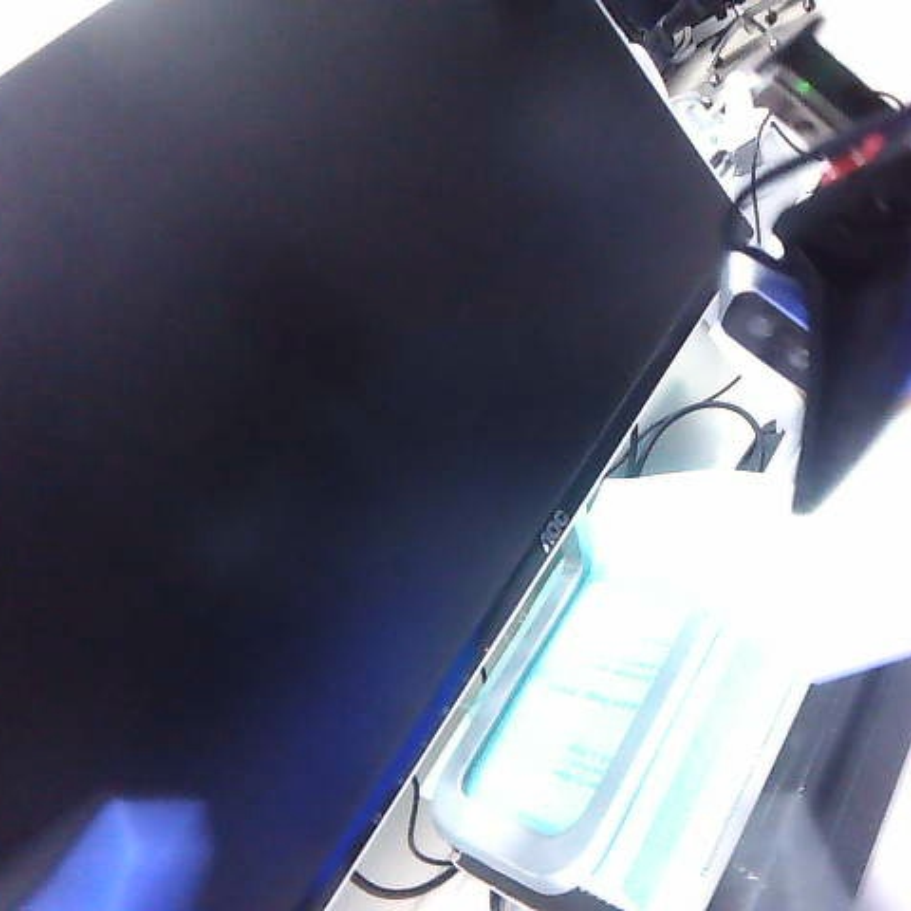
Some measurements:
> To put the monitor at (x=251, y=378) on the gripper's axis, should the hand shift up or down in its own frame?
Down.
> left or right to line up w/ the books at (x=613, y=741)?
Right.
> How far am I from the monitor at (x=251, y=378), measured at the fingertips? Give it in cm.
31.1 centimeters.
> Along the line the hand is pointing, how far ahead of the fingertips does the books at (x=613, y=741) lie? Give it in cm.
25.5 centimeters.
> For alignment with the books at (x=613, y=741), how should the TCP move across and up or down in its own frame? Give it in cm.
Right by 4.8 centimeters; down by 26.5 centimeters.
